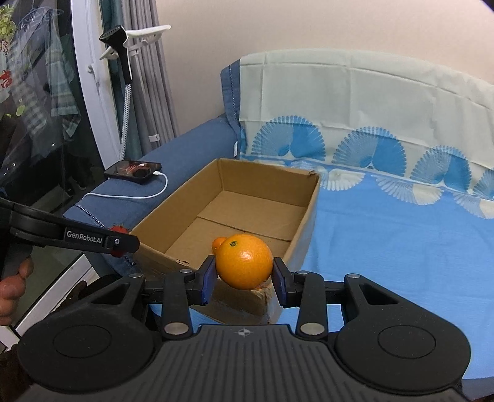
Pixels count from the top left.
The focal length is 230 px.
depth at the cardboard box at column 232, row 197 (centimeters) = 64.4
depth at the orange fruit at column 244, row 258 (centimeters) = 12.5
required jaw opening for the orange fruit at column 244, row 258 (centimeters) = 3.3
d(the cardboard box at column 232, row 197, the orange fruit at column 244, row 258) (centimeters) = 52.3
